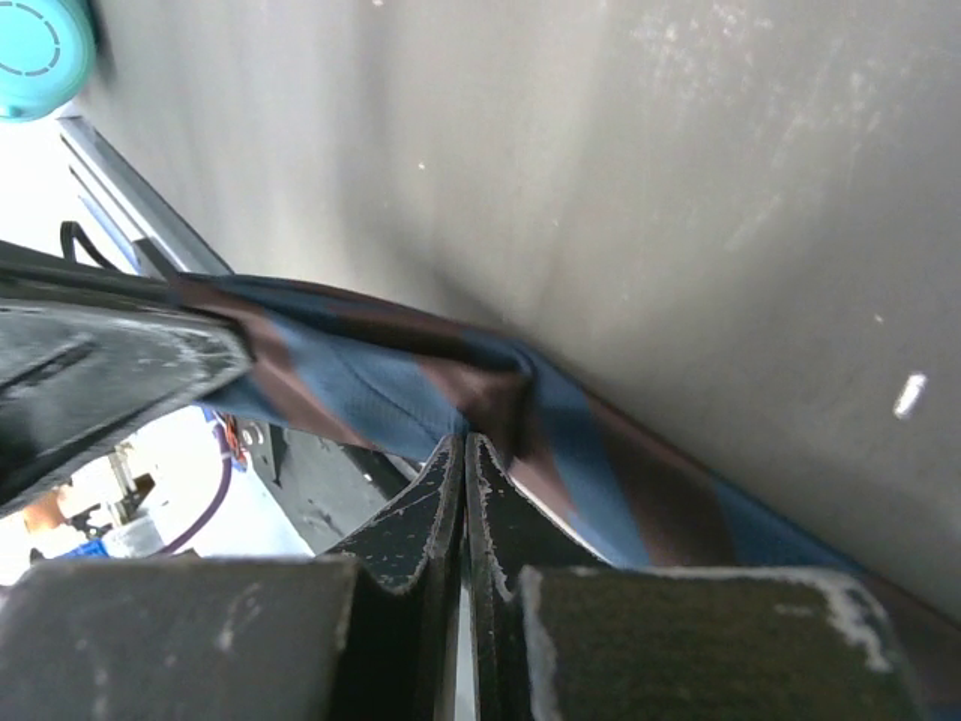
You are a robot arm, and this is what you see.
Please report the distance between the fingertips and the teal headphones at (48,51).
The teal headphones at (48,51) is located 32.4cm from the end effector's fingertips.
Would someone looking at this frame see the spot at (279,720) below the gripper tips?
Yes.
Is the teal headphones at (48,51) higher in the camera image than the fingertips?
Yes.
